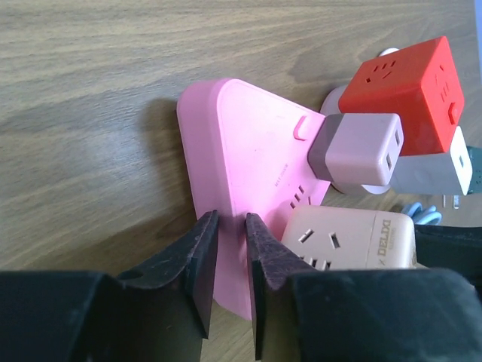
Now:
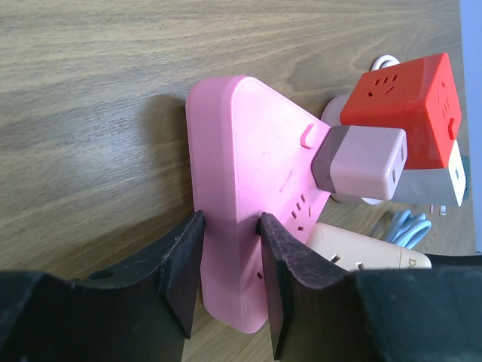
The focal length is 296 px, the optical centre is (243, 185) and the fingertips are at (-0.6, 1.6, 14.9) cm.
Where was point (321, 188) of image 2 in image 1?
[320, 177]
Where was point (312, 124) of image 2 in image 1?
[305, 116]
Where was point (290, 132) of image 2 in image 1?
[281, 126]
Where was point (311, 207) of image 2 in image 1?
[310, 197]
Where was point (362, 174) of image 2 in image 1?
[356, 161]
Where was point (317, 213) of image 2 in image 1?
[317, 202]
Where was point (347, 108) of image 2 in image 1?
[345, 97]
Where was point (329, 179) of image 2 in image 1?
[326, 168]
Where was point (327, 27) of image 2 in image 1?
[330, 20]
